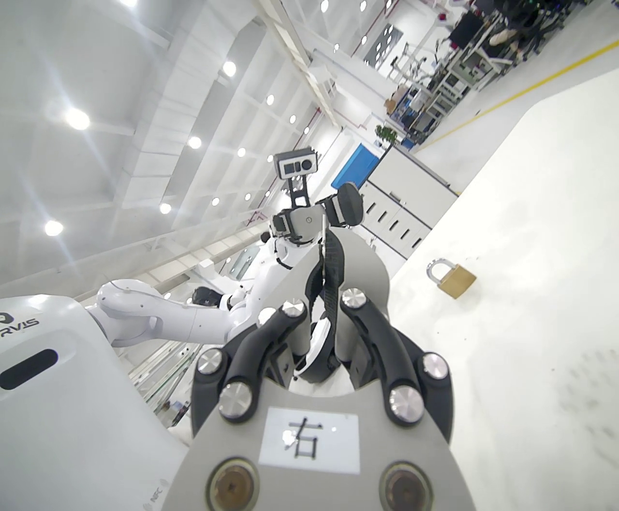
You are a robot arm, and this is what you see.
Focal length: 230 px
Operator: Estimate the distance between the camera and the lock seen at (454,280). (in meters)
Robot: 0.33 metres.
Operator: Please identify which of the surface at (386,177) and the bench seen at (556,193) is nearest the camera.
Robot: The bench seen at (556,193).
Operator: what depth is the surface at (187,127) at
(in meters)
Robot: 3.48 metres.
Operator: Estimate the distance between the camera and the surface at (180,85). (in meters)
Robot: 2.95 metres.
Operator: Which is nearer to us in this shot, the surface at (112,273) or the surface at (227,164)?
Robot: The surface at (112,273).
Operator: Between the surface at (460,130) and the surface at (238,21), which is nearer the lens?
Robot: The surface at (238,21).
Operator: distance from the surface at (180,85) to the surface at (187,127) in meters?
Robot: 0.64 metres.
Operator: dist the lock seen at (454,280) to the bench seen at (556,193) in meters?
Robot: 0.16 metres.
